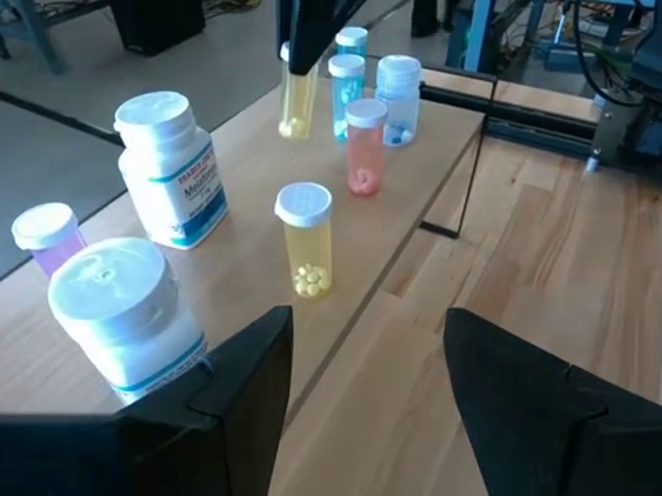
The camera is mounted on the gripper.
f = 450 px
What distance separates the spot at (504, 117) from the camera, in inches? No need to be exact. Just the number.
26
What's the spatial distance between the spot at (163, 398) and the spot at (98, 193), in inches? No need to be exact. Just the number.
86
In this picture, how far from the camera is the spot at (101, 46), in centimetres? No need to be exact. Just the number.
306
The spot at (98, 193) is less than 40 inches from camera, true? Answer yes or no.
No.
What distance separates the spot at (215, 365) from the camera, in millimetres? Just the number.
73
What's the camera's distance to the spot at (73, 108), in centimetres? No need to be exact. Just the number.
245
